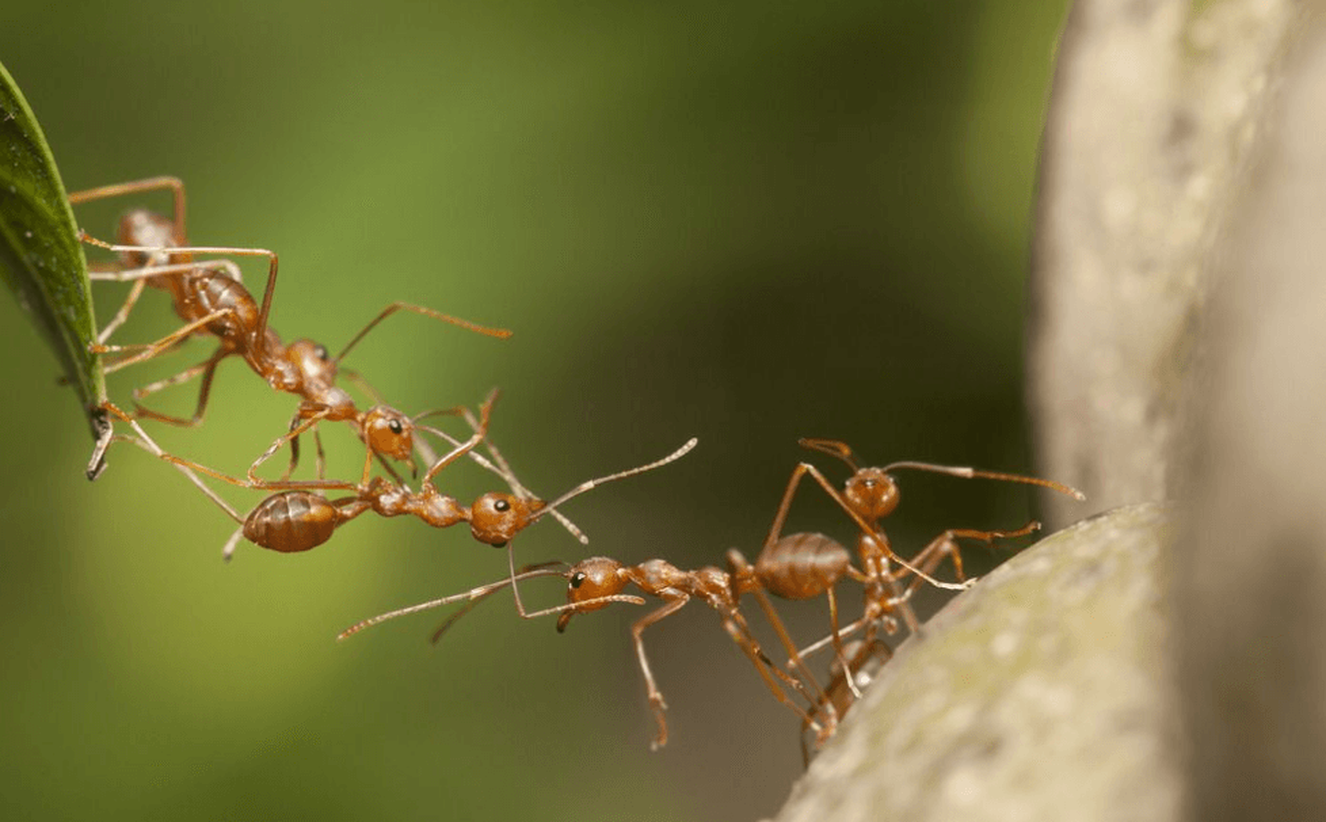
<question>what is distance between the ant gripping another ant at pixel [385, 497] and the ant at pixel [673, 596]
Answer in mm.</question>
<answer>9mm</answer>
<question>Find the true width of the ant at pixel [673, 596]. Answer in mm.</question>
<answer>5mm</answer>
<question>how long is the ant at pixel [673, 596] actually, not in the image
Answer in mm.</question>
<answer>14mm</answer>
